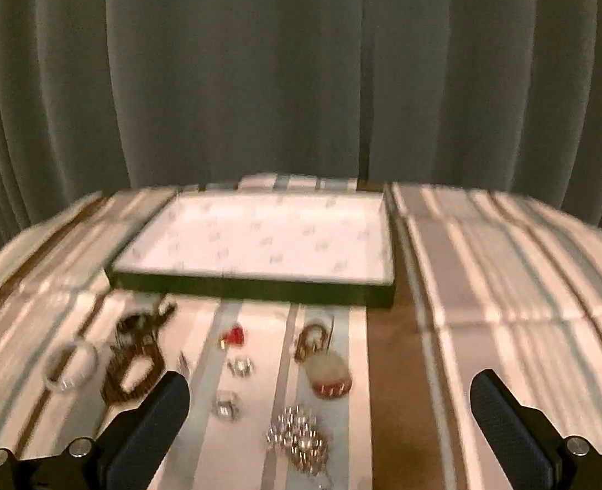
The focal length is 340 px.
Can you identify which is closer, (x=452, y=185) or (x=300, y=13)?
(x=300, y=13)

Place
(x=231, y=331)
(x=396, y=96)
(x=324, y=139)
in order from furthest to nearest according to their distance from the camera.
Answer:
(x=324, y=139) > (x=396, y=96) > (x=231, y=331)

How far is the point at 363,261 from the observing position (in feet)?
1.28

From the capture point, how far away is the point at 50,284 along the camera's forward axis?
390 millimetres

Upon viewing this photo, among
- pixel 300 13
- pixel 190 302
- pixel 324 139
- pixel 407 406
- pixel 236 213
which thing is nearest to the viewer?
pixel 407 406

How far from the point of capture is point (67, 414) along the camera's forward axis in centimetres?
22.3

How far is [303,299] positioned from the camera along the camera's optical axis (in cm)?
32.7

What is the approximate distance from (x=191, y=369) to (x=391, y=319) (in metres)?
0.19

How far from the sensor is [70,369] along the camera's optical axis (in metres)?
0.27

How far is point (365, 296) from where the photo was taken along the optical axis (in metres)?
0.31

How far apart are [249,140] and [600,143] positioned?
104.8cm

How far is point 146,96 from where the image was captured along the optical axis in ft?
2.55

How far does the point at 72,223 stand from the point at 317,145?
0.58 m

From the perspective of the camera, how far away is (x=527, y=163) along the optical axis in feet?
2.62

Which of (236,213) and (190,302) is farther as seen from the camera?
(236,213)

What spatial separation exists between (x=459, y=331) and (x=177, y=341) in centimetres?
26.8

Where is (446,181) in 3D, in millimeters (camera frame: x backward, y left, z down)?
(-856, -391, -179)

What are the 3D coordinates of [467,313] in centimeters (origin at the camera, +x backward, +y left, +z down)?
(-30.7, -16.7, 6.7)

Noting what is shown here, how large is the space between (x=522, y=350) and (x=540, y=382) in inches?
1.56

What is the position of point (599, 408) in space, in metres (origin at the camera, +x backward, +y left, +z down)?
(-0.185, -0.262, 0.137)

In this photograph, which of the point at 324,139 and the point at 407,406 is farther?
the point at 324,139

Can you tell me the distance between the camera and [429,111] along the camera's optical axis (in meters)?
0.74

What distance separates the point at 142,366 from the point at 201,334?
0.215 ft
